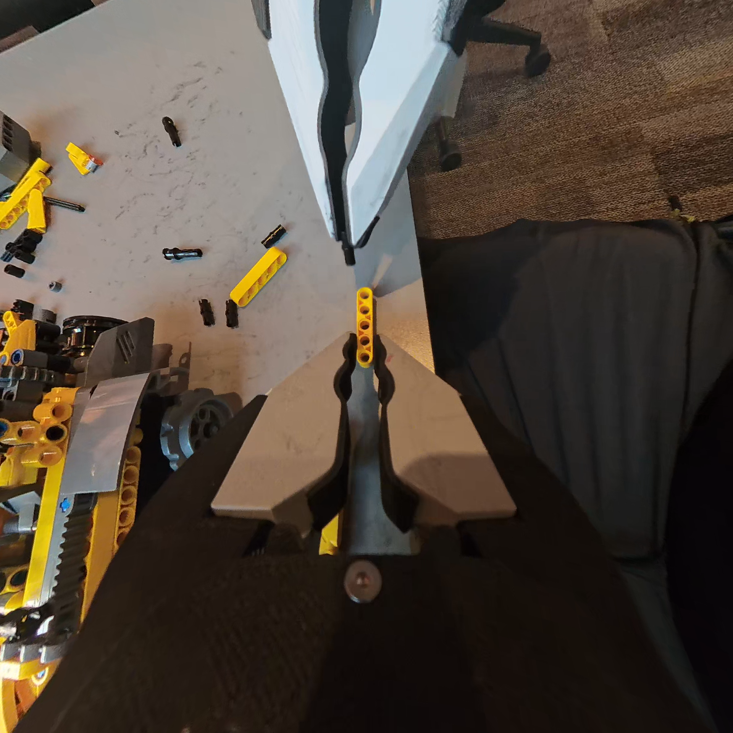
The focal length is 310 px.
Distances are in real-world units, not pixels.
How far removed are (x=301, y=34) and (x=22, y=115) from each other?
0.39m

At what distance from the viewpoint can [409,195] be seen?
17.0 cm

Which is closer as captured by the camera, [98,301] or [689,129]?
[98,301]

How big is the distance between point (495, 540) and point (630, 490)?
0.20m

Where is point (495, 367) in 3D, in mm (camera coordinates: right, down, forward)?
(102, 0, 243)

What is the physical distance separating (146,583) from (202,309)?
0.516ft

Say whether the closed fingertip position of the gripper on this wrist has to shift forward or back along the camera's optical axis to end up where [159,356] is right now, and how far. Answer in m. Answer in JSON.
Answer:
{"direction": "forward", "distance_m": 0.034}

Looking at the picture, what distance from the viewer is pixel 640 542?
0.19m

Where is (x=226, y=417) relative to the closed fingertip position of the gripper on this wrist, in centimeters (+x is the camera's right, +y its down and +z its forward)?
(-7.0, 4.1, 0.3)

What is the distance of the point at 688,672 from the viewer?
169 millimetres

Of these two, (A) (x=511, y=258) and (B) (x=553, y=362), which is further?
(A) (x=511, y=258)

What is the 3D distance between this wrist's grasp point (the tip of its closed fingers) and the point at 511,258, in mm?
169

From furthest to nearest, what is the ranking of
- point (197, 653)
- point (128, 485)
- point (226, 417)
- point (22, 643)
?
point (226, 417) > point (128, 485) > point (22, 643) > point (197, 653)

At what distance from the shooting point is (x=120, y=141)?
0.24 m

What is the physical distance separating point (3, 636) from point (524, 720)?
5.81 inches

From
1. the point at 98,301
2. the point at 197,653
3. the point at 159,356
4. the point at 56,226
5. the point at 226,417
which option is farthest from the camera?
the point at 56,226

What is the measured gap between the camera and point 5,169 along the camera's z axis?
9.62 inches

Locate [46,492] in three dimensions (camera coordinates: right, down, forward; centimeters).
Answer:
(-11.7, 4.6, 11.3)

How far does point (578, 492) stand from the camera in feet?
0.70

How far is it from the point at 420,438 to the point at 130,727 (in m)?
0.07

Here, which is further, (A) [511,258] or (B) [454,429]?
(A) [511,258]

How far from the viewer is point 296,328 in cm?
16.8

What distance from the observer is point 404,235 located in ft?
0.54

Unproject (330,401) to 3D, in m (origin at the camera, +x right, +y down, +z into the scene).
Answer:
(-0.011, 0.010, 0.093)

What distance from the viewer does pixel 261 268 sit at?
0.569 feet

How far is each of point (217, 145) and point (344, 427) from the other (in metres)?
0.24

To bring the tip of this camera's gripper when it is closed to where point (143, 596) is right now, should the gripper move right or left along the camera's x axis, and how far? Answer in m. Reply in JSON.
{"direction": "left", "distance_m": 0.037}
